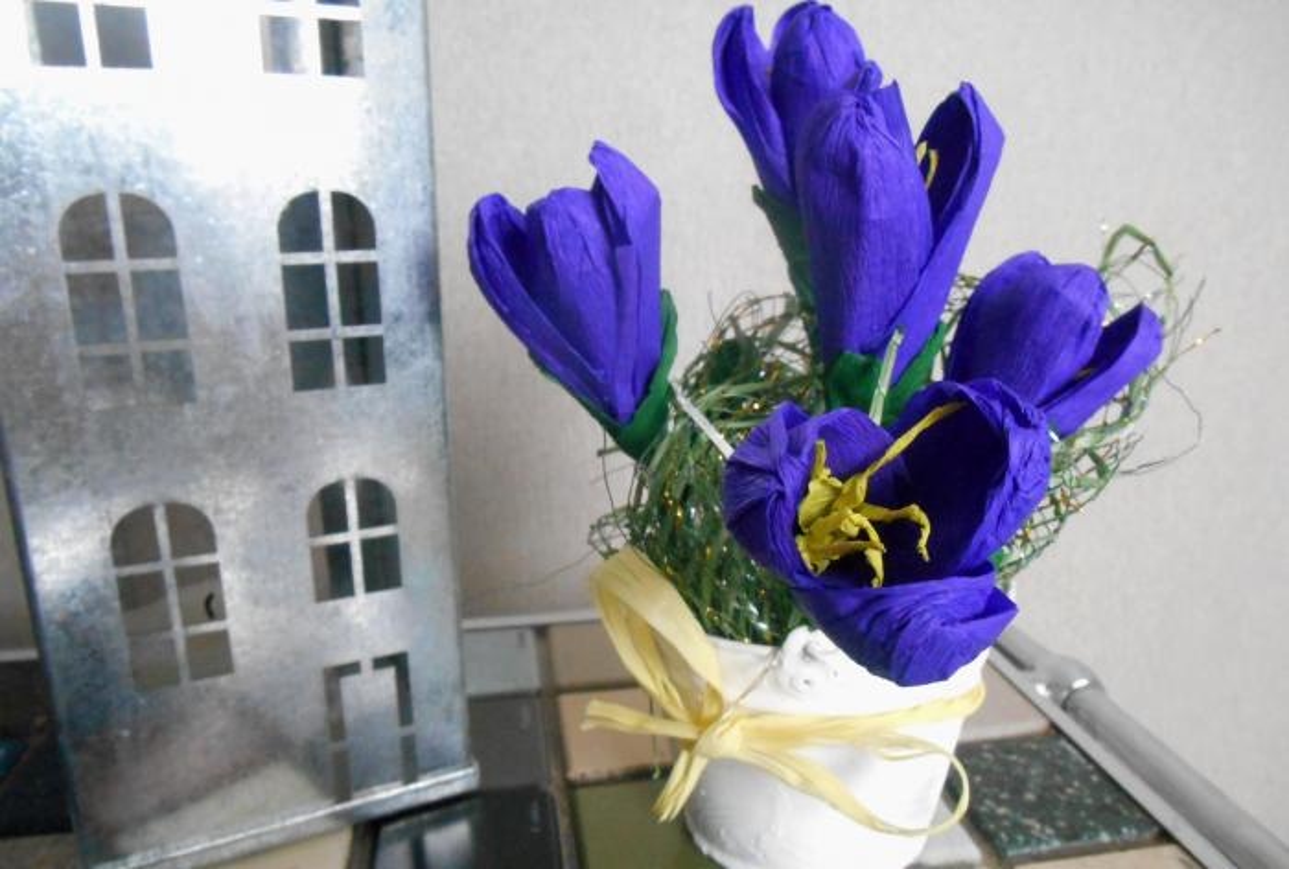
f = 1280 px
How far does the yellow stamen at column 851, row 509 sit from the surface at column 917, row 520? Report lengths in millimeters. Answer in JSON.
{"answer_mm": 11}
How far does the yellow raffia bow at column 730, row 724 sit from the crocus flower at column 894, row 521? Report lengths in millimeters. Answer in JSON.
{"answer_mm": 74}
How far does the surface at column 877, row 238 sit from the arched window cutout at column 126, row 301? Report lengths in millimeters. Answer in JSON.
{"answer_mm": 149}
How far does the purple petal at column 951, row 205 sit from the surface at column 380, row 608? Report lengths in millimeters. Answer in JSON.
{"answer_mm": 159}
